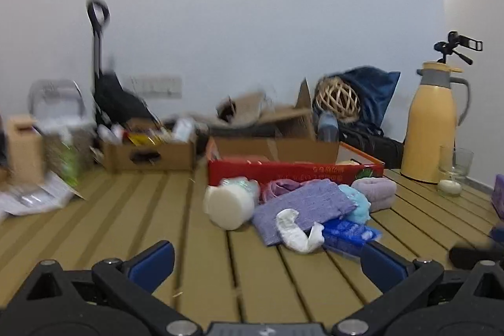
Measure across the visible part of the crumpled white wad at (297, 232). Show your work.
True size ≈ 6.4 cm
Edges: (276, 220), (321, 246)
Size in pixels = √((321 - 276)² + (246 - 220)²) = 52 px
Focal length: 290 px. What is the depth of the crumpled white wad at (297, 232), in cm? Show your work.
Distance = focal length · true size / size in pixels = 290 · 6.4 / 52 = 35.7 cm
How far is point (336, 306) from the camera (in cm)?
25.5
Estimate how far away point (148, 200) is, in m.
0.481
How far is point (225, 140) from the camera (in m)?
0.698
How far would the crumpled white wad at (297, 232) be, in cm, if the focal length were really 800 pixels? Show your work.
Distance = focal length · true size / size in pixels = 800 · 6.4 / 52 = 98.5 cm
